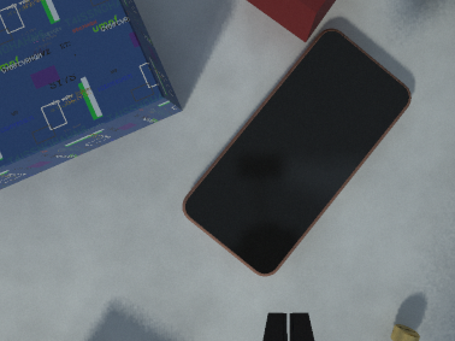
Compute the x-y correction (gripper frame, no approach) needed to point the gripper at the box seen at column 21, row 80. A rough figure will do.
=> Shift 5 inches to the left and 3 inches up.
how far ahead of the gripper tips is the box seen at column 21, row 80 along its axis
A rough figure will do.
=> 4 inches forward.
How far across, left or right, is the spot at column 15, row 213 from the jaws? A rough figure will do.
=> 6 inches to the left.
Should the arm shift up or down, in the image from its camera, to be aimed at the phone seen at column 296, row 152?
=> Camera frame says up.
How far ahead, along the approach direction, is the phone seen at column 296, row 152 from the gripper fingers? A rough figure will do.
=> 5 inches ahead.
